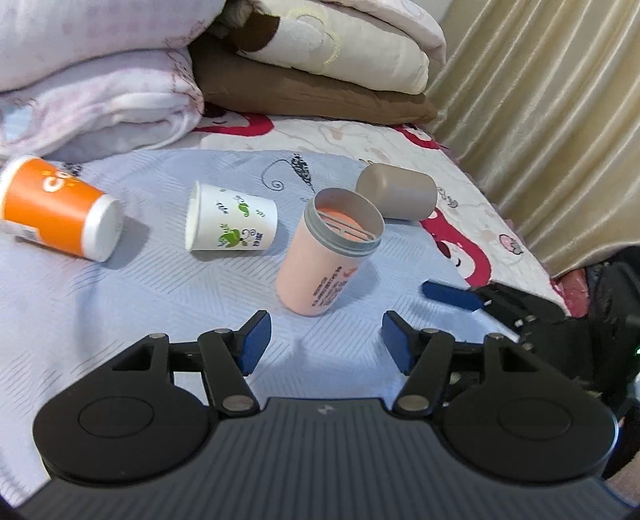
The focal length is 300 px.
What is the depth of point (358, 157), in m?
0.589
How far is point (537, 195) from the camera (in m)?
0.804
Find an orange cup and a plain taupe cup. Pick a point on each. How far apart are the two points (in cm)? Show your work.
Orange cup: at (79, 230), depth ~ 18.7 cm
Plain taupe cup: at (403, 194), depth ~ 40.0 cm
Offset across the image ~ 32.0 cm
Depth offset = 40.0 - 18.7 = 21.3 cm
Total distance = sqrt(offset across the image**2 + depth offset**2) = sqrt(32.0**2 + 21.3**2) = 38.4 cm
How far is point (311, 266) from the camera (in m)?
0.224
